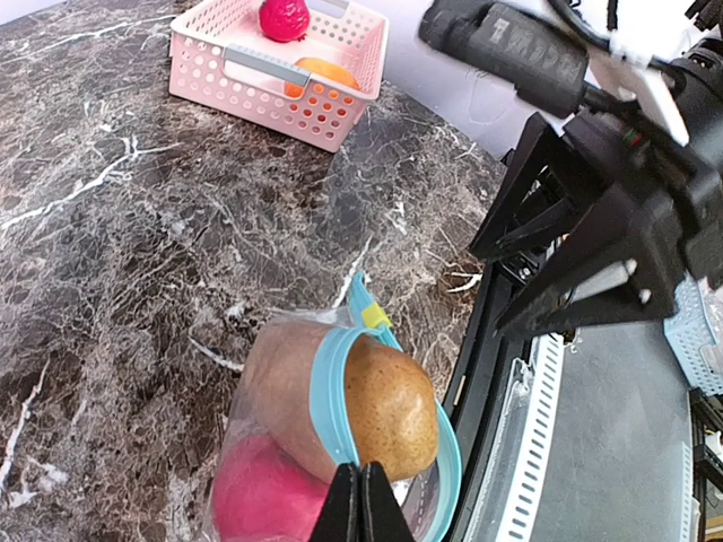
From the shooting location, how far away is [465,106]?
0.596 metres

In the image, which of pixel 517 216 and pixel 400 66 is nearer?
pixel 517 216

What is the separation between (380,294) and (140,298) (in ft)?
0.607

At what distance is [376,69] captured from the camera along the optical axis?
37.2 centimetres

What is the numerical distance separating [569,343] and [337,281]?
0.282 meters

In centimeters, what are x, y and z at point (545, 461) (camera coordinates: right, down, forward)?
(17.4, 16.9, 29.0)

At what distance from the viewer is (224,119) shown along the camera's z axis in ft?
1.165

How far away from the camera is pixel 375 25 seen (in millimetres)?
497

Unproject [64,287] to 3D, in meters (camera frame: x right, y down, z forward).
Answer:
(-0.192, 0.010, 0.210)

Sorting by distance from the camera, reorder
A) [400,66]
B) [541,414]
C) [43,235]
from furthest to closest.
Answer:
[400,66] > [541,414] > [43,235]

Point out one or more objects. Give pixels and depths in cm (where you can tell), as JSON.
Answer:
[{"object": "red fruit", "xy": [281, 17], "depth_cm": 44.0}, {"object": "orange fruit", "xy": [323, 70]}, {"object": "pink slatted basket", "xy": [242, 86], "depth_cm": 32.9}, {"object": "brown-tan fruit", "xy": [388, 410], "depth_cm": 11.8}]

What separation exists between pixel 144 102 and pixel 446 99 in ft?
1.563

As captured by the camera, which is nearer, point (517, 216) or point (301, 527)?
point (301, 527)

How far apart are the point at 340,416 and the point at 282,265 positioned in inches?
8.01

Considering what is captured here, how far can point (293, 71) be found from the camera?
0.301 metres

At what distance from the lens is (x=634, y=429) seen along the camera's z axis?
0.364 metres

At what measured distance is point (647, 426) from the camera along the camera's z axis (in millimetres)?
381

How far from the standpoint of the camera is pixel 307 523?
4.53 inches
